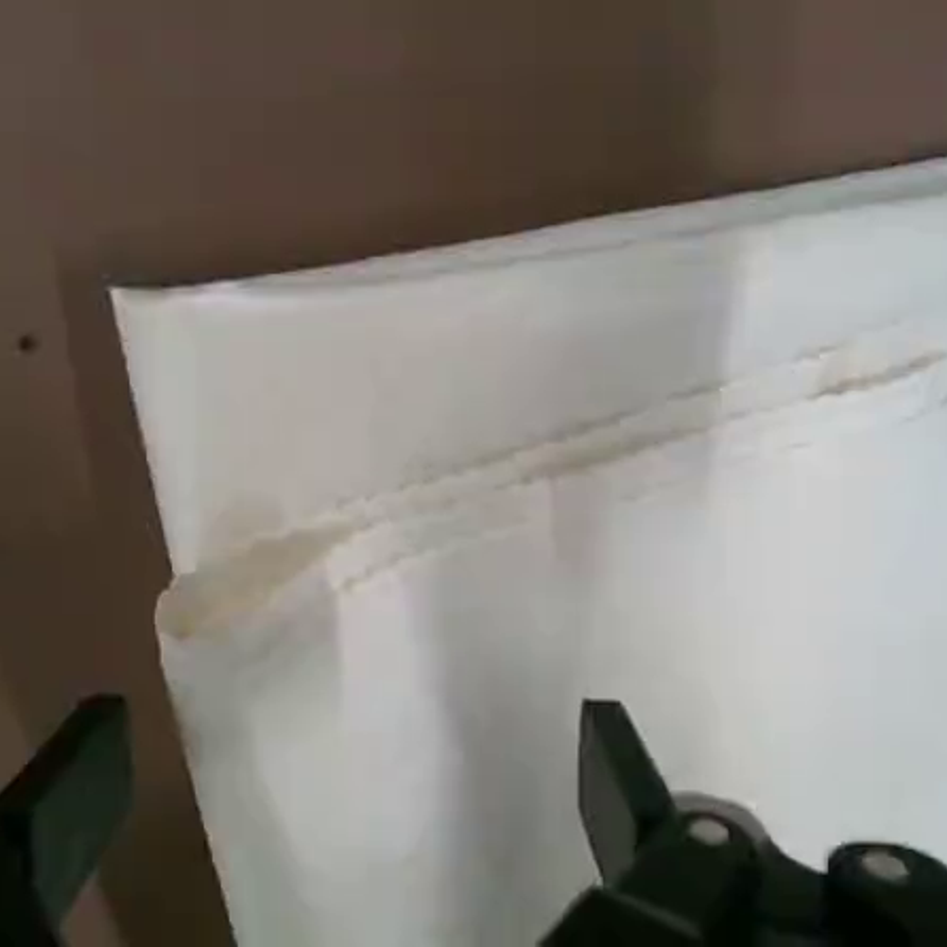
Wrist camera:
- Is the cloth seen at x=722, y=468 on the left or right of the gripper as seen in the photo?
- Right
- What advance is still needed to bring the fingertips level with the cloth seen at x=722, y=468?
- About 6.4cm
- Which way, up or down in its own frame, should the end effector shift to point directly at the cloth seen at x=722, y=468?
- Up
